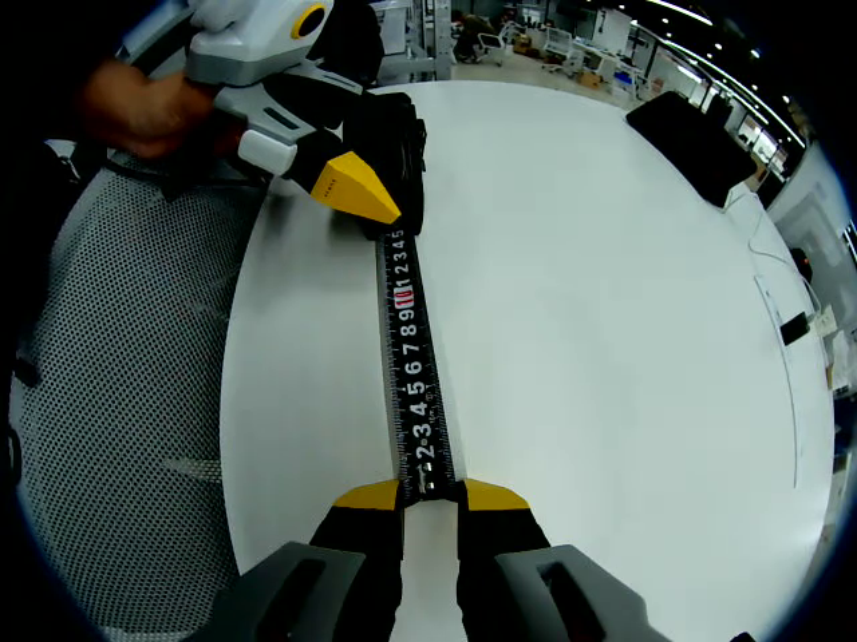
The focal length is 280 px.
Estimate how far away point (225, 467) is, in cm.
12.7
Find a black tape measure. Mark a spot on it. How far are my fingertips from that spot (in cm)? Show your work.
Where the fingertips would meet: pixel (439, 469), depth ≈ 12.5 cm
Black tape measure: pixel (415, 401), depth ≈ 12.0 cm
Forward = object depth - fingertip depth = 12.0 - 12.5 = -0.5 cm
Right of the fingertips ≈ -1.1 cm
Down from the fingertips ≈ -3.5 cm
Straight-line distance = √(forward² + right² + down²) = √((-0.5)² + (-1.1)² + (-3.5)²) = 3.7 cm
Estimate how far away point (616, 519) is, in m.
0.113
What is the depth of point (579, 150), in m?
0.230
